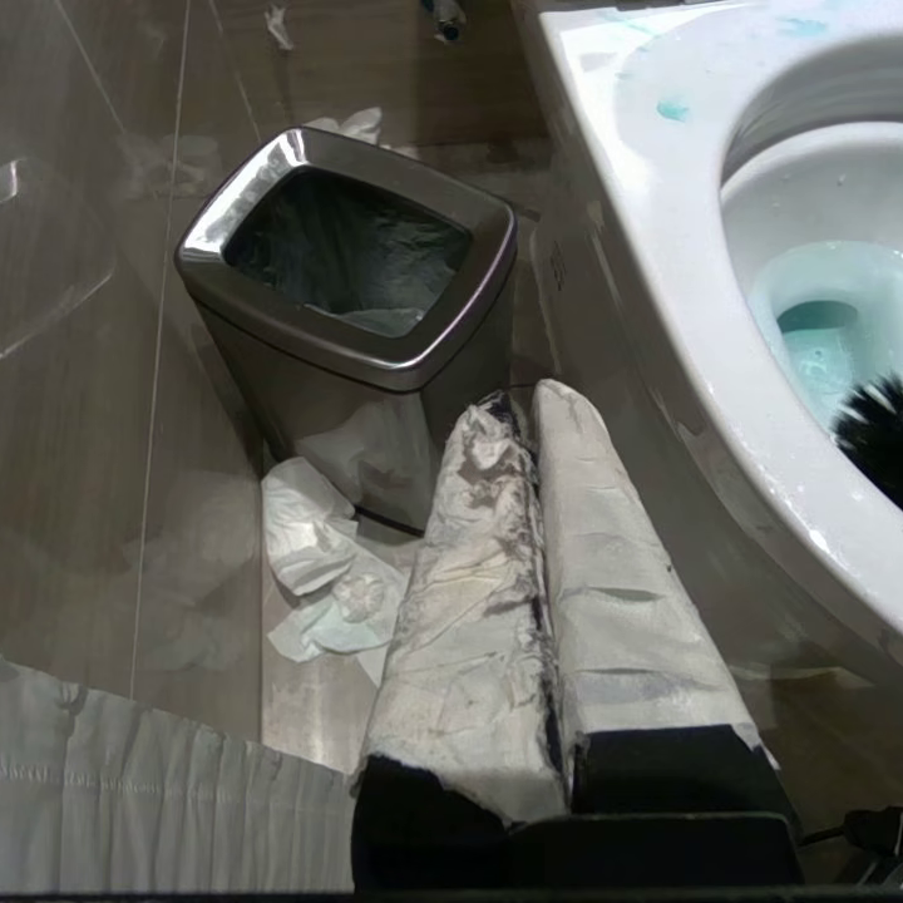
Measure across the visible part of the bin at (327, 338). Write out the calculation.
Actual span ≈ 28.6 cm
Edges: (268, 443), (425, 166)
Span in pixels = √((425 − 268)² + (443 − 166)²) = 318 px
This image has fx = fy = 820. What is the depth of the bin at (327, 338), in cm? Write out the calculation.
Depth = focal length × actual span / span in pixels = 820 × 28.6 / 318 = 73.7 cm
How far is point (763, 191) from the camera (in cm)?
55.2
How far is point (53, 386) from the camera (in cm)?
40.7
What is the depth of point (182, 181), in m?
0.694
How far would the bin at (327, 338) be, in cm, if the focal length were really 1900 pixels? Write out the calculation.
Depth = focal length × actual span / span in pixels = 1900 × 28.6 / 318 = 170.9 cm
